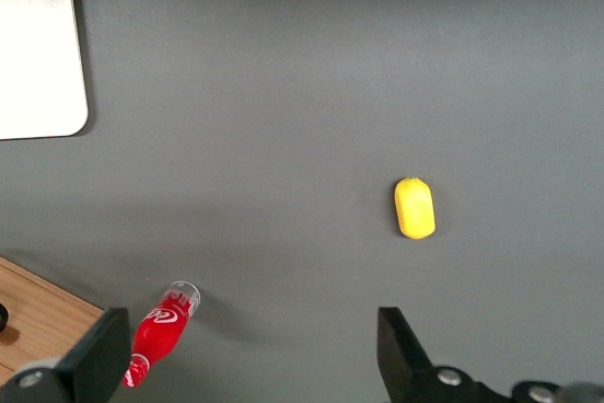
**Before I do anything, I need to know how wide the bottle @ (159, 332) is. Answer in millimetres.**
Probably around 50 mm.

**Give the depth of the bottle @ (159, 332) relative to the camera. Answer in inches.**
Approximately 20.1 in.

